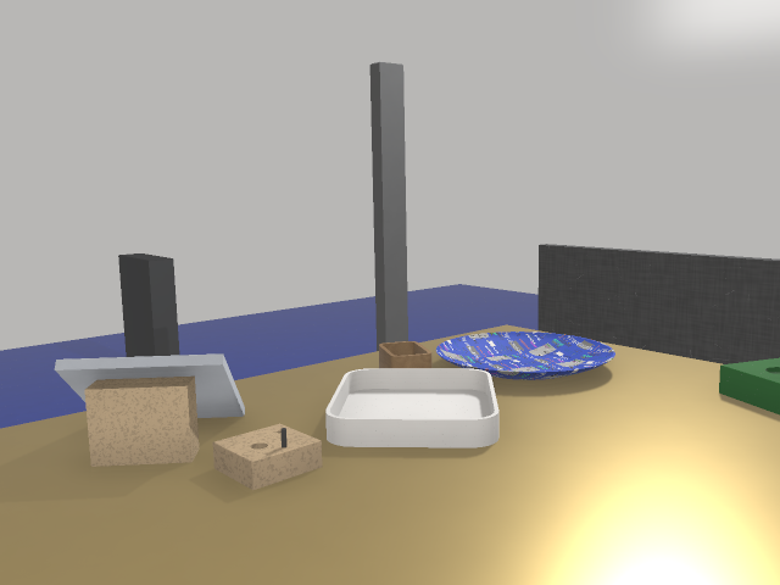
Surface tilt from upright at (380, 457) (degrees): 90
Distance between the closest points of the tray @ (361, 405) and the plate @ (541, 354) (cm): 1.6
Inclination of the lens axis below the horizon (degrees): 9
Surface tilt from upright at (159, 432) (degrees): 0
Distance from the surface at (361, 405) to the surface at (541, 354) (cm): 31.4
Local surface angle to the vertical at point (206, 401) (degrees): 53
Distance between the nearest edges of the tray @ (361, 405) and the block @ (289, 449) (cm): 4.0
